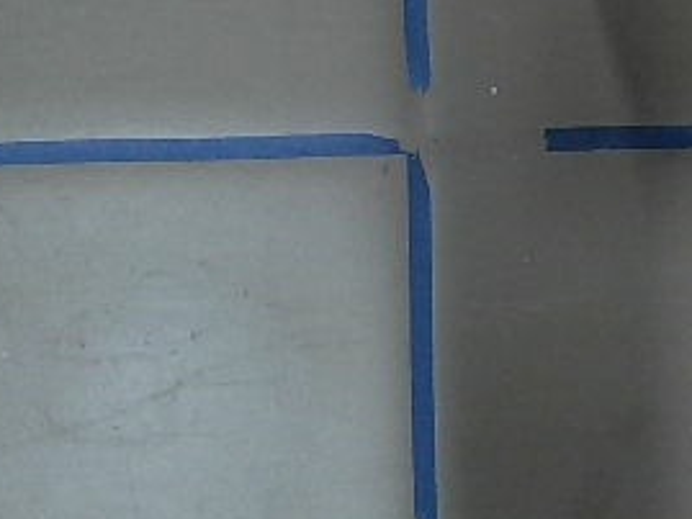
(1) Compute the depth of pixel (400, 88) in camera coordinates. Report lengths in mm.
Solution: 517 millimeters.
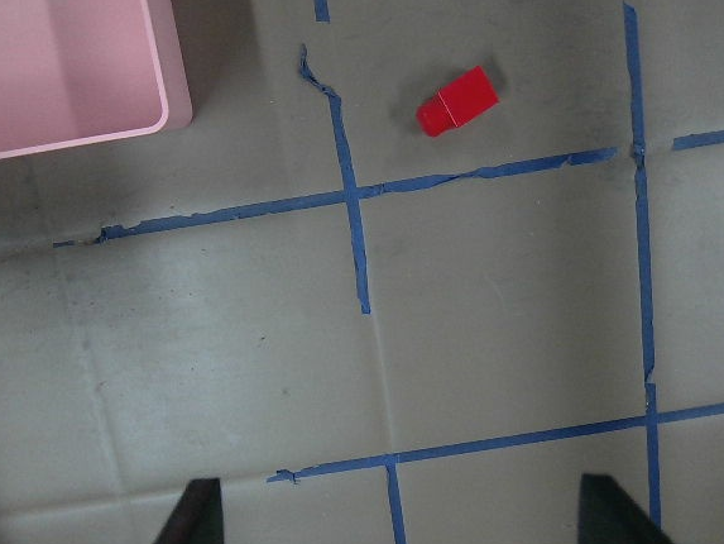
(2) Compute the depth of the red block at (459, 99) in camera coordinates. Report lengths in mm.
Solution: 440 millimeters.
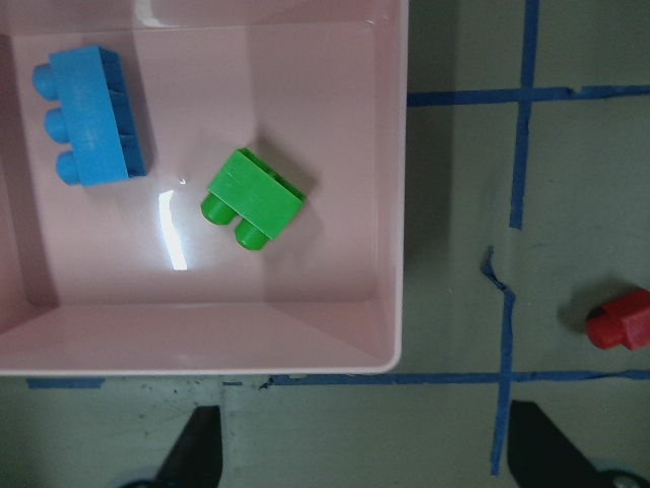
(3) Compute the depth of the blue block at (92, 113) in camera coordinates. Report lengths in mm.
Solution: 337 millimeters.
